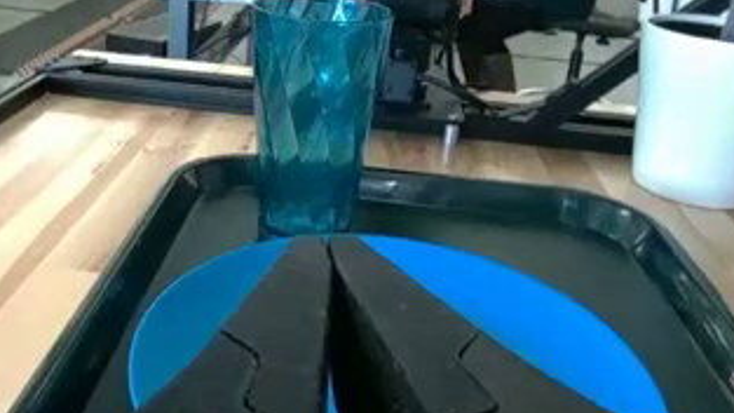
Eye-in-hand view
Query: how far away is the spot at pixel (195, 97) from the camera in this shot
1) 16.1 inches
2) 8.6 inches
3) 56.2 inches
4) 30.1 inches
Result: 4
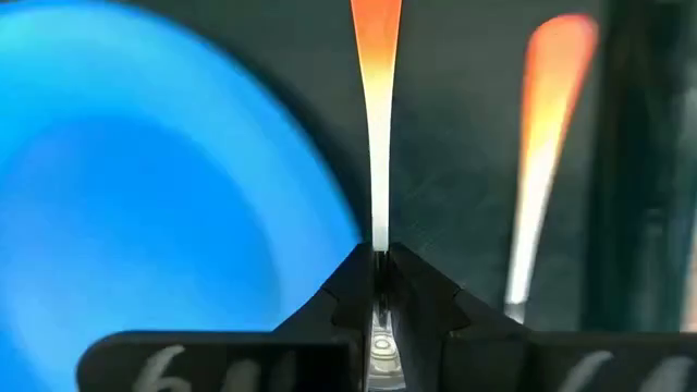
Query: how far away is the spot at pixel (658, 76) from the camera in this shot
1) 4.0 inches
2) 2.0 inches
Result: 1
